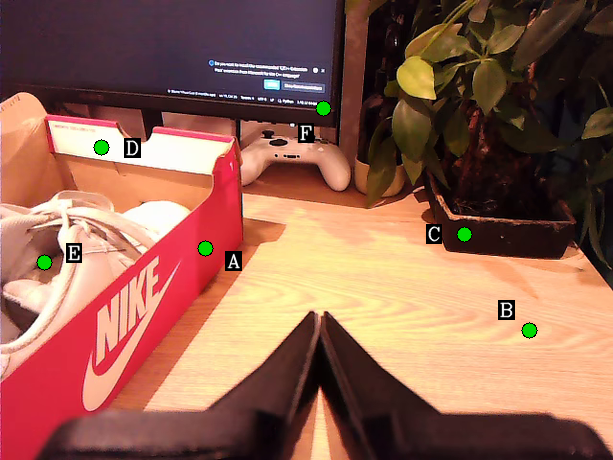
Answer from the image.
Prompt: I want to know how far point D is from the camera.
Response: 43.2cm.

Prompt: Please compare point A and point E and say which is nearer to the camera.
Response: Point E.

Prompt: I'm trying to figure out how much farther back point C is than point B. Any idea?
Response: 8.5cm.

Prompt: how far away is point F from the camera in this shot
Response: 43.5cm.

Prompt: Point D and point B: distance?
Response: 42.1cm.

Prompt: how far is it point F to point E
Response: 27.8cm.

